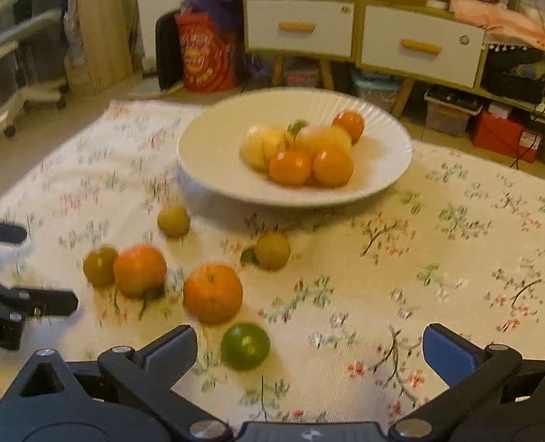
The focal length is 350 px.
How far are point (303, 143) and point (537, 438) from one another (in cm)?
28.2

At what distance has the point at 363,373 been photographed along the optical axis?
17.8cm

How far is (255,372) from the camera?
7.36 inches

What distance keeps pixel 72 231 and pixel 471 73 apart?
1063 millimetres

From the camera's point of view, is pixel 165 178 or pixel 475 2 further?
pixel 475 2

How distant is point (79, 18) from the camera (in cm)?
129.0

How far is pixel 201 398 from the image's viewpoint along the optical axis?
7.01 inches

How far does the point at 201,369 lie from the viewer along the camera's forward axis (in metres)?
0.19

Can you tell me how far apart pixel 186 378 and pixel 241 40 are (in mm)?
1389

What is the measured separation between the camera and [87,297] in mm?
233

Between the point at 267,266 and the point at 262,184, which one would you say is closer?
the point at 267,266

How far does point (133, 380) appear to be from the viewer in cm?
7.0

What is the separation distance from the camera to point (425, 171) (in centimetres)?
32.4

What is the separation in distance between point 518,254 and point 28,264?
1.399 ft

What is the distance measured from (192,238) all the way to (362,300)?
14.2 cm

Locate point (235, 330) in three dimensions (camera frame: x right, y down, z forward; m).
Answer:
(-0.021, 0.061, 0.189)

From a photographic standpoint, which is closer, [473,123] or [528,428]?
[528,428]

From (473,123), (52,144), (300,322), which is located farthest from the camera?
(52,144)

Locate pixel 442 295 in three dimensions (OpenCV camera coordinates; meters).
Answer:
(0.115, 0.050, 0.214)

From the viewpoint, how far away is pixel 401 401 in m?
0.16

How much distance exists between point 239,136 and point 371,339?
0.793ft

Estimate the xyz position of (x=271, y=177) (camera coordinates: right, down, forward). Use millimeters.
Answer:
(-1, -37, 295)

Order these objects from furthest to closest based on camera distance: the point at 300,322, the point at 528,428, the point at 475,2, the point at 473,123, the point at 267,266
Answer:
the point at 473,123, the point at 475,2, the point at 267,266, the point at 300,322, the point at 528,428
